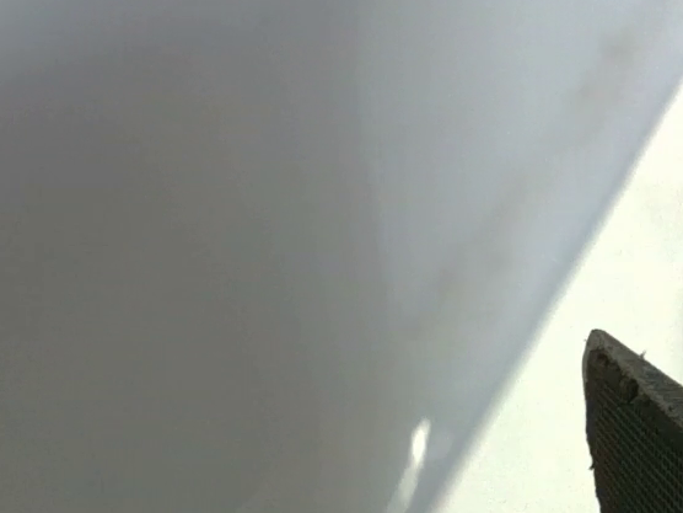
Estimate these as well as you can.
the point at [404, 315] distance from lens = 0.209 m
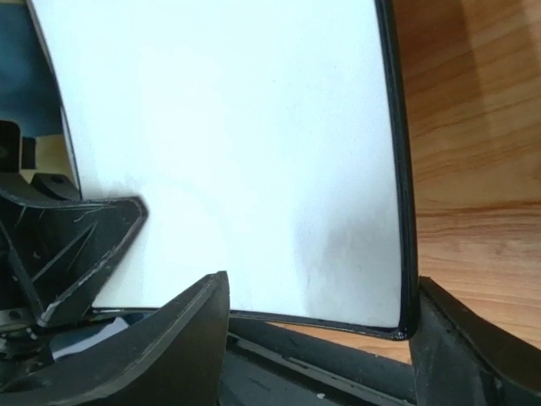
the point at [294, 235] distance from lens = 0.169 m
